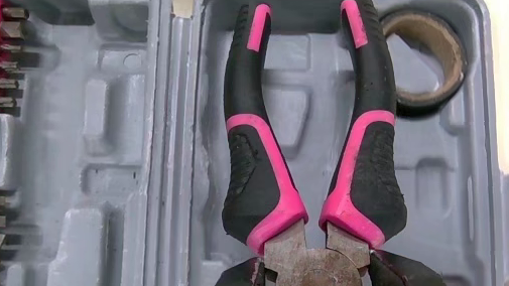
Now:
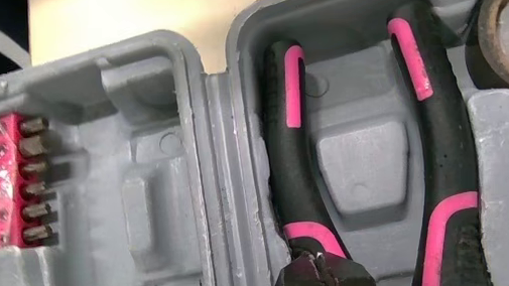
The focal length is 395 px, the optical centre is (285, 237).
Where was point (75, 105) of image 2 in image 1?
[54, 7]
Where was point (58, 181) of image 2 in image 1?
[27, 67]
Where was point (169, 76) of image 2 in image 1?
[145, 7]
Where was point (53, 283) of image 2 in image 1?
[10, 145]
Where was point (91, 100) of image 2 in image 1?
[69, 7]
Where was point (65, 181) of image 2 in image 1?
[33, 68]
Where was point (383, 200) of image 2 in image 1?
[282, 142]
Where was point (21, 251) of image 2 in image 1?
out of view
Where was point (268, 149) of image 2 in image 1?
[209, 85]
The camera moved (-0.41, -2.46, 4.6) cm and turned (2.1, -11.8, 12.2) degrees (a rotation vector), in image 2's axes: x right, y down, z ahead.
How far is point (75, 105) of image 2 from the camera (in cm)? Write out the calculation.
Match in image 1: (54, 7)
Lens distortion: too large to triangulate
Estimated depth ≈ 13.5 cm
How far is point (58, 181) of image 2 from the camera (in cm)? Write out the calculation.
Match in image 1: (27, 67)
Lens distortion: too large to triangulate
Estimated depth ≈ 13.7 cm
